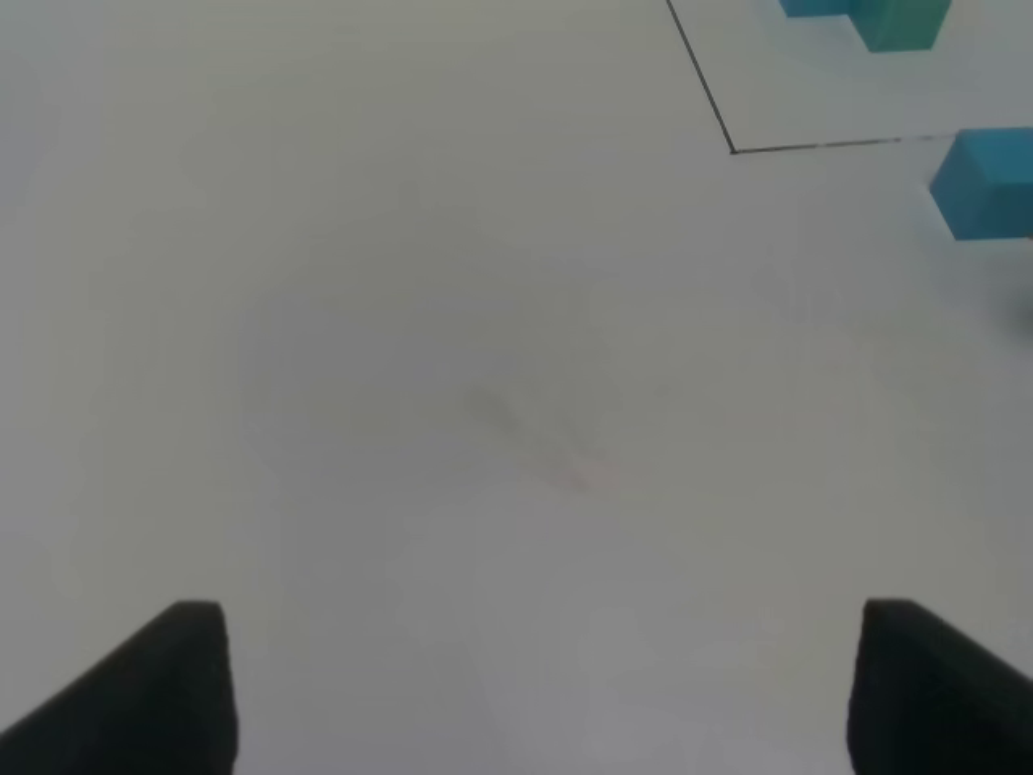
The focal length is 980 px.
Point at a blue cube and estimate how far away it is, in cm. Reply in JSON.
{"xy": [988, 183], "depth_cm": 48.4}
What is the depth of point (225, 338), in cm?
42.5
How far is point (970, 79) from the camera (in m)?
0.60
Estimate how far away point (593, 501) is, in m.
0.40
